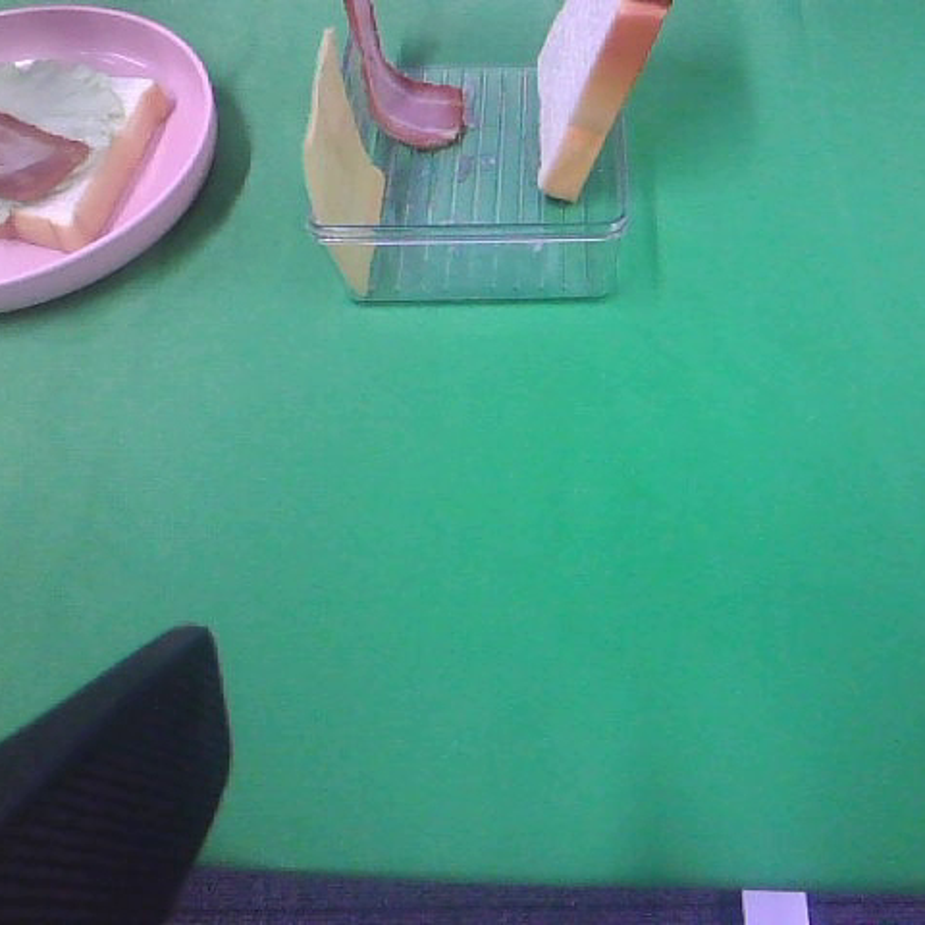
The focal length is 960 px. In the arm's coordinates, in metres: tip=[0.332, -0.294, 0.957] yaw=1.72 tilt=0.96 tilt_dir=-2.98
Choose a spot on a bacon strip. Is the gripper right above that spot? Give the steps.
Bacon strip: at (10, 158)
Going straight down, the gripper lands at: (569, 921)
Gap right in the image ≈ -0.256 m
Gap up in the image ≈ 0.314 m
Image right, in the arm's axes = (cos(yaw), sin(yaw)) = (cos(1.72), sin(1.72)) = (-0.149, 0.989)
Image up, in the arm's axes = (-sin(yaw), cos(yaw)) = (-0.989, -0.149)
Move = gap right × image right + gap up × image up = -0.256 × (-0.149, 0.989) + 0.314 × (-0.989, -0.149) = (-0.272, -0.300) m
New position = tip + move = (0.332, -0.294) + (-0.272, -0.300) = (0.060, -0.594) m
Distance to move = √((-0.272)² + (-0.300)²) = 0.405 m
Lined up (within 0.02 m)? 0.405 ≥ 0.02, so no
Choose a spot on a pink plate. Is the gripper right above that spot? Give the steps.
Pink plate: at (2, 274)
Going straight down, the gripper lands at: (569, 921)
Gap right in the image ≈ -0.255 m
Gap up in the image ≈ 0.263 m
Image right, in the arm's axes = (cos(yaw), sin(yaw)) = (cos(1.72), sin(1.72)) = (-0.149, 0.989)
Image up, in the arm's axes = (-sin(yaw), cos(yaw)) = (-0.989, -0.149)
Move = gap right × image right + gap up × image up = -0.255 × (-0.149, 0.989) + 0.263 × (-0.989, -0.149) = (-0.222, -0.291) m
New position = tip + move = (0.332, -0.294) + (-0.222, -0.291) = (0.110, -0.585) m
Distance to move = √((-0.222)² + (-0.291)²) = 0.366 m
Lined up (within 0.02 m)? 0.366 ≥ 0.02, so no
